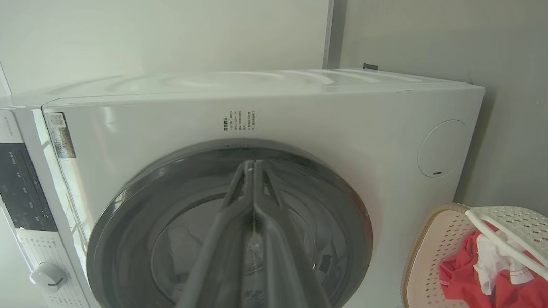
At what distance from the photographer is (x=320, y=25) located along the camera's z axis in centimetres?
94.5

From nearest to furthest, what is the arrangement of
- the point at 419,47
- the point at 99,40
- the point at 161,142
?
the point at 161,142 < the point at 419,47 < the point at 99,40

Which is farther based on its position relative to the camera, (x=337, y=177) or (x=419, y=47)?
(x=419, y=47)

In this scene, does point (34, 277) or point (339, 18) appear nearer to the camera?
point (34, 277)

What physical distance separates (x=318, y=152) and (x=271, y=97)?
0.402 ft

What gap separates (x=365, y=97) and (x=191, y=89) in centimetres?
28.7

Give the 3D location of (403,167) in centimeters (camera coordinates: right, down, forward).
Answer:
(23.5, 2.4, 46.1)

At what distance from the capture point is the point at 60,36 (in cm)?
78.7

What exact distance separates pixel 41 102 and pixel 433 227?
67.4 centimetres

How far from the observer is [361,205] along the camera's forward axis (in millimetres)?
444

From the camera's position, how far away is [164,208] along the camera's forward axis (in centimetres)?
39.2

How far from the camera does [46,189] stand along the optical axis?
1.286 feet

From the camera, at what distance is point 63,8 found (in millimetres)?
761

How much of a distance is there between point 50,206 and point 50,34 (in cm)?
70.8

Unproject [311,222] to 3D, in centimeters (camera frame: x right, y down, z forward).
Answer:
(6.7, 12.5, 45.3)

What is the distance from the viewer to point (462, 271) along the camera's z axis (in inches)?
17.11

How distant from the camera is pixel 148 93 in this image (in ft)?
1.26

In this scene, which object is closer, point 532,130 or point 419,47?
point 532,130

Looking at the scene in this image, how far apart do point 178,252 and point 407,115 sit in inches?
18.83

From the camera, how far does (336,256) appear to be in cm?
47.4

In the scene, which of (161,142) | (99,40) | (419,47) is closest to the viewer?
(161,142)

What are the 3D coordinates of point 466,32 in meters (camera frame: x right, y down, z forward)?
(0.380, -0.240, 0.497)

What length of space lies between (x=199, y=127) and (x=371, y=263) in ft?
1.46
